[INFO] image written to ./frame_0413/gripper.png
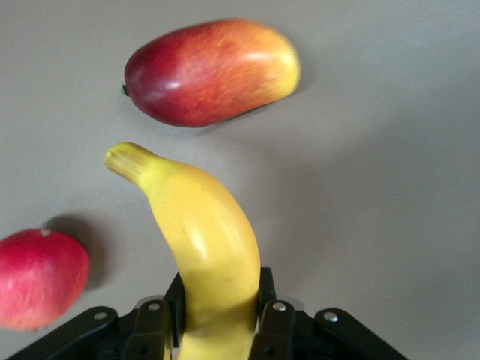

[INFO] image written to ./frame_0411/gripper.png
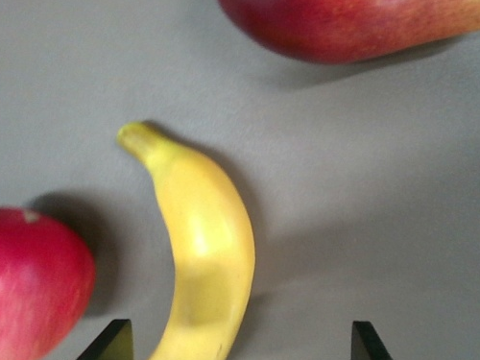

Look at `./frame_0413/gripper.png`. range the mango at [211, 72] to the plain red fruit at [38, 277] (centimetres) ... 19.6
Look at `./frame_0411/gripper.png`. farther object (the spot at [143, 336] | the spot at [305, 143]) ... spot at [143, 336]
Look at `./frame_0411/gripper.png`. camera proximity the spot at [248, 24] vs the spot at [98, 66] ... spot at [248, 24]
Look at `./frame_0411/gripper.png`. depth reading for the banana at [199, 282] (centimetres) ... 17.2
